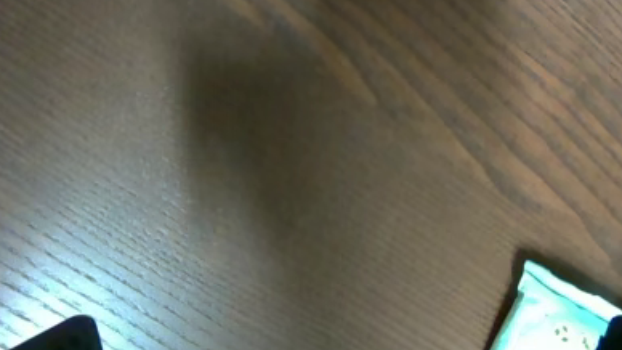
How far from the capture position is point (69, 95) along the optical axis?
0.217m

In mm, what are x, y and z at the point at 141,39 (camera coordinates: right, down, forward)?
(-71, -57, 222)

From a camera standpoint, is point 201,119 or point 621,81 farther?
point 621,81

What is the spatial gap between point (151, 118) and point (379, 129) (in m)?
0.102

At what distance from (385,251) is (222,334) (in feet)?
0.272

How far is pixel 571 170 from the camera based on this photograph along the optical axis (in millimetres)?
269

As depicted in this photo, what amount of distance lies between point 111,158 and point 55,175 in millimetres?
22

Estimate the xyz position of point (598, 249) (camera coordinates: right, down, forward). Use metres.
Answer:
(0.157, 0.041, 0.274)

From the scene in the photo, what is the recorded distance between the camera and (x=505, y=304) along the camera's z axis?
26.2cm

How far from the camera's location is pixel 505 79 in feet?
0.850

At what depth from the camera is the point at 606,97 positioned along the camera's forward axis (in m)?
0.273

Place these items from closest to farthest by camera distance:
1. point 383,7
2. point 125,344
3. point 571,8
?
point 125,344
point 383,7
point 571,8

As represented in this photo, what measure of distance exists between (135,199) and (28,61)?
69mm

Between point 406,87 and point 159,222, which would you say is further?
point 406,87

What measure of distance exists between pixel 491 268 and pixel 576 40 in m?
0.130

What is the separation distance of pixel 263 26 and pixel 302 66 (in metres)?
0.024

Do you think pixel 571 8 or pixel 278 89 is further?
pixel 571 8

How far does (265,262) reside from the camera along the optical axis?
9.28 inches

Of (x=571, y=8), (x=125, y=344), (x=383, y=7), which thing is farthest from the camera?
(x=571, y=8)

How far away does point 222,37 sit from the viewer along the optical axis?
9.03 inches

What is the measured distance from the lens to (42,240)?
0.709ft

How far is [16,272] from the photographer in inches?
8.45

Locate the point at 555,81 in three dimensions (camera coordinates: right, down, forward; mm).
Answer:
(129, -50, 265)
